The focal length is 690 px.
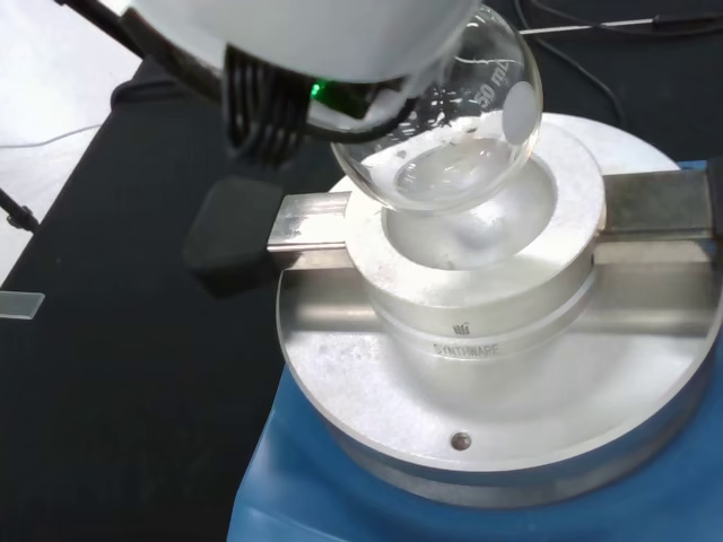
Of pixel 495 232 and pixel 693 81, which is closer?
pixel 495 232

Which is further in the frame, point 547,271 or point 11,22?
point 11,22

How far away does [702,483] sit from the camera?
0.20m

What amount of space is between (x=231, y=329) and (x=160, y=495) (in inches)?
3.44

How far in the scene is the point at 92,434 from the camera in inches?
13.33

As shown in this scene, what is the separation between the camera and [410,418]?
0.655 ft

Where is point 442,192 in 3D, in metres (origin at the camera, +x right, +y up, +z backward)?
(0.019, 0.020, -0.169)

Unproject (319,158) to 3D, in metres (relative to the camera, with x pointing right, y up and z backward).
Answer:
(-0.028, 0.069, -0.420)

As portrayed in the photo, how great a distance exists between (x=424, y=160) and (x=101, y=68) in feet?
5.59

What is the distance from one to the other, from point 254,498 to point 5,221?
107.7 centimetres

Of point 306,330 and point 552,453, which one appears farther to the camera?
point 306,330

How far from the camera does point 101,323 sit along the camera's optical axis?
1.259 ft

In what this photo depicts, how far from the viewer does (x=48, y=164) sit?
5.062 ft

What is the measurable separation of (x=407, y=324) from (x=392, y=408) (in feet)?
0.08

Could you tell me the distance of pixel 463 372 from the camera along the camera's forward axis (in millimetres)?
205

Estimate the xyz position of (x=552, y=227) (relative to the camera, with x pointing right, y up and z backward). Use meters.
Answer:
(0.053, 0.012, -0.193)

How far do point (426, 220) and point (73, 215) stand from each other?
1.037 ft

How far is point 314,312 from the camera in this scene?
0.23m

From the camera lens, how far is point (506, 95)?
0.16 metres

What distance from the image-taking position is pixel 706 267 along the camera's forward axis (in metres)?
0.20

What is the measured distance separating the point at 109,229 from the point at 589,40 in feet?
1.04

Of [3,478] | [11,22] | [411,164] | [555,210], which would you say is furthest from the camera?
[11,22]

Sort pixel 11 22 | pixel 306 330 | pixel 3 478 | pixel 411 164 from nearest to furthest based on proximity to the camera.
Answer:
pixel 411 164 → pixel 306 330 → pixel 3 478 → pixel 11 22
